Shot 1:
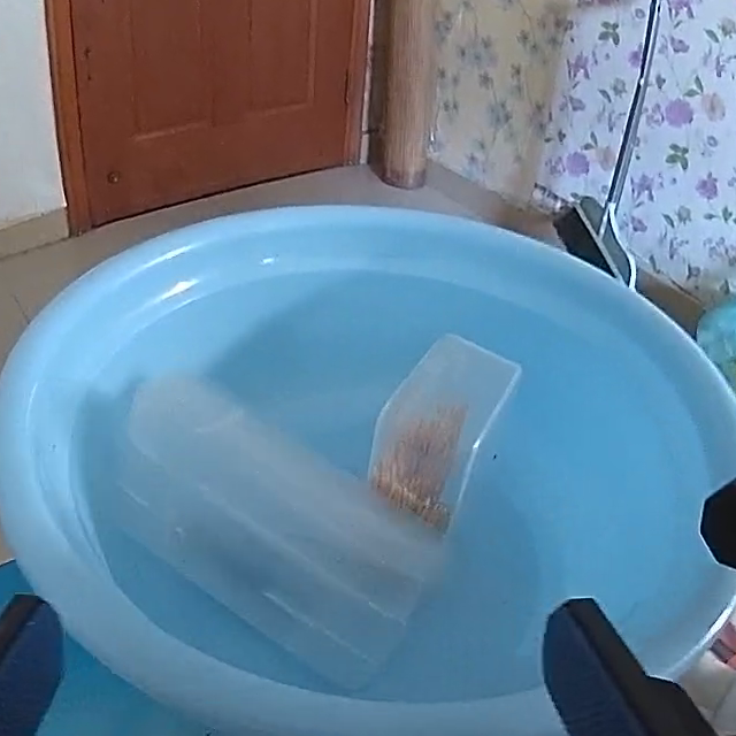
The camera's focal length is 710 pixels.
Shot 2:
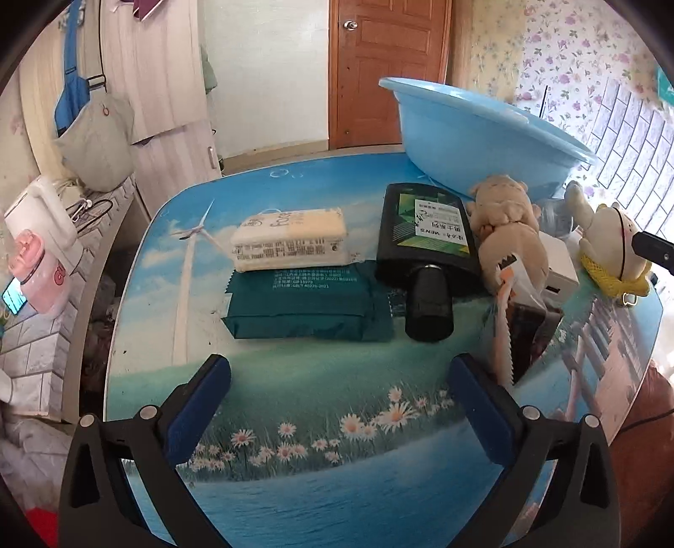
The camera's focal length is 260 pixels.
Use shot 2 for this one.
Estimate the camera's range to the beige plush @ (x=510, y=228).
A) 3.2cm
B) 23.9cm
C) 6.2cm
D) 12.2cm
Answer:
D) 12.2cm
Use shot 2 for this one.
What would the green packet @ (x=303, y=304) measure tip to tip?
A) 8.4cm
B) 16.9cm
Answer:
A) 8.4cm
